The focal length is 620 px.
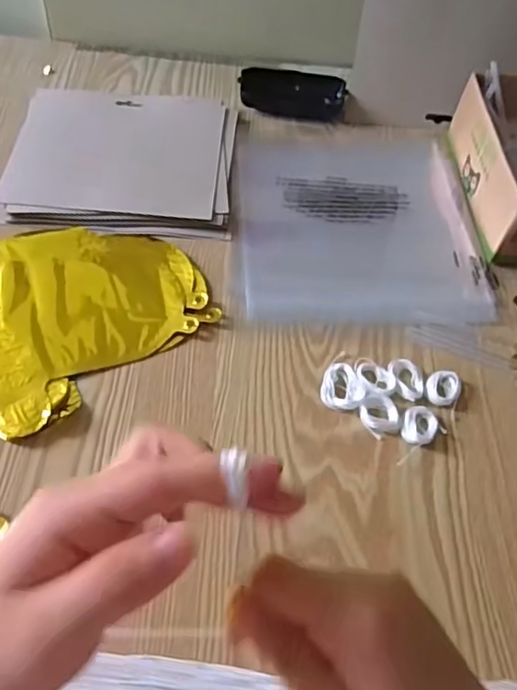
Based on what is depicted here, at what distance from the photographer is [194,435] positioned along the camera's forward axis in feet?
1.424

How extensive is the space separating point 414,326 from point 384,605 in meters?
0.307

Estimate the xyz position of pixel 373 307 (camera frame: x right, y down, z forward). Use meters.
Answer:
(0.094, -0.032, 0.514)

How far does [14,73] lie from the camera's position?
647 millimetres

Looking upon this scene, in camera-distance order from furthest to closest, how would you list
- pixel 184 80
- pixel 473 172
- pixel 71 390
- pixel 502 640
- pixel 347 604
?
pixel 184 80 > pixel 473 172 > pixel 71 390 > pixel 502 640 > pixel 347 604

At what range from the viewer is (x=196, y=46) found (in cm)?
70.9

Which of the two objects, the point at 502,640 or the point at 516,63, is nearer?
the point at 502,640

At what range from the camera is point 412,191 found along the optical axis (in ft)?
1.947

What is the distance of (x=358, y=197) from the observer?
58.4cm

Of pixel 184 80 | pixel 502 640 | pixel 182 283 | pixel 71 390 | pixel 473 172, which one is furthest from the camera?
pixel 184 80

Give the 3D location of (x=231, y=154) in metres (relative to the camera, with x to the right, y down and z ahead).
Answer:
(-0.026, -0.186, 0.595)

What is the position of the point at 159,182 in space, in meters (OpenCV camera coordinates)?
(-0.093, -0.153, 0.569)

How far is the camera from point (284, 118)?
647mm

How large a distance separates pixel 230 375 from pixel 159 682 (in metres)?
0.203

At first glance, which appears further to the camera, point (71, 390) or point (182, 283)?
point (182, 283)

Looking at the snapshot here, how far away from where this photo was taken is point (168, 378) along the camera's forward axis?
17.99 inches

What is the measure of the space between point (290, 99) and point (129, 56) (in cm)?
20.4

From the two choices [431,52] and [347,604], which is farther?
[431,52]

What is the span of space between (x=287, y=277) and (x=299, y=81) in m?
0.266

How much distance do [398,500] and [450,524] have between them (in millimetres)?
35

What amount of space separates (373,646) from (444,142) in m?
0.549

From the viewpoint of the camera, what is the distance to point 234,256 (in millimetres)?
528

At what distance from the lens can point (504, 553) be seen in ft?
1.341
